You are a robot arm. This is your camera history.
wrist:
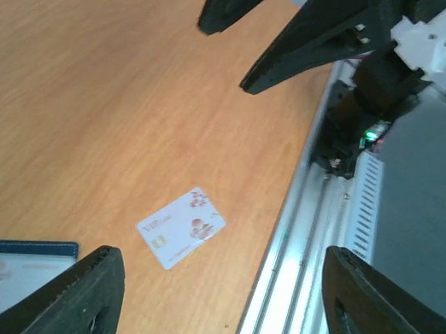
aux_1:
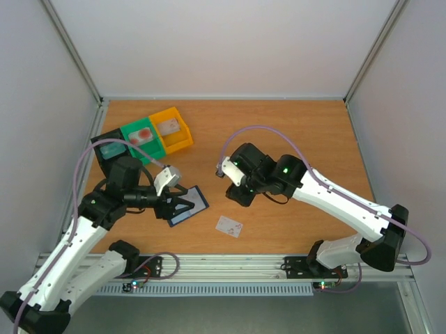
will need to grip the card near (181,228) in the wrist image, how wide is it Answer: 5.3 cm
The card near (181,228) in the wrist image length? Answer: 8.2 cm
